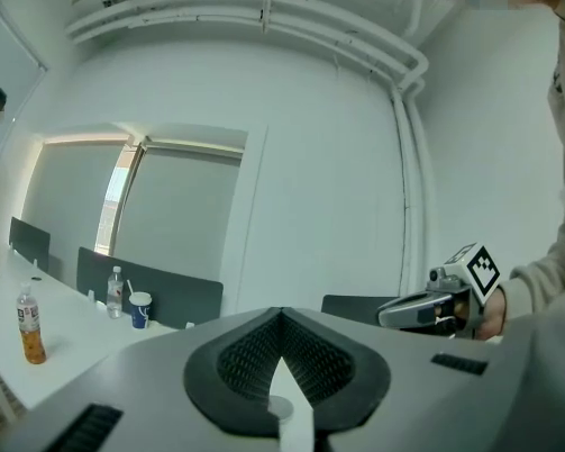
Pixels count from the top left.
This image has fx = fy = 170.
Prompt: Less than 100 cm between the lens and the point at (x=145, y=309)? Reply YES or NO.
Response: YES.

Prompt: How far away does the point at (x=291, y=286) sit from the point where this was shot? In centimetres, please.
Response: 80.8 cm.

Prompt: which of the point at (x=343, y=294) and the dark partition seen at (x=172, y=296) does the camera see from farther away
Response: The point at (x=343, y=294).

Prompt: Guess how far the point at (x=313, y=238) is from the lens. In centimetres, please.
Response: 87.2 cm.

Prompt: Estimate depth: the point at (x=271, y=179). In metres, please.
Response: 0.865 m.

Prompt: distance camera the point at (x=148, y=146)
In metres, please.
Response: 0.903 m.

